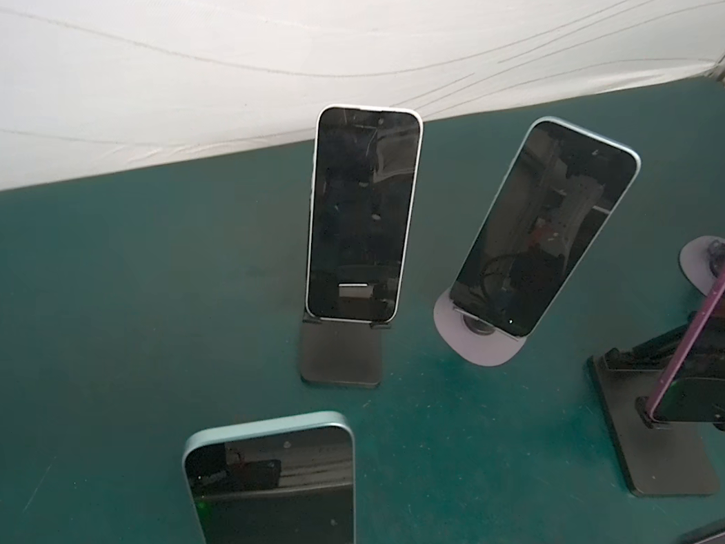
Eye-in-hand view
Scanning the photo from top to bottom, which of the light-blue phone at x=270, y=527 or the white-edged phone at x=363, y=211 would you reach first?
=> the white-edged phone
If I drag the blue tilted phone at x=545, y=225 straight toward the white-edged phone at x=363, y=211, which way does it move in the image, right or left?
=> left
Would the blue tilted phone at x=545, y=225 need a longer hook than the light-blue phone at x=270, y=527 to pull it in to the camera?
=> yes
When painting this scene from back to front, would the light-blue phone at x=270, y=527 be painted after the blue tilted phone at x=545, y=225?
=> yes
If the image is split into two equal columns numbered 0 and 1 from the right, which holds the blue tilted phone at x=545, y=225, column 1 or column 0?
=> column 0
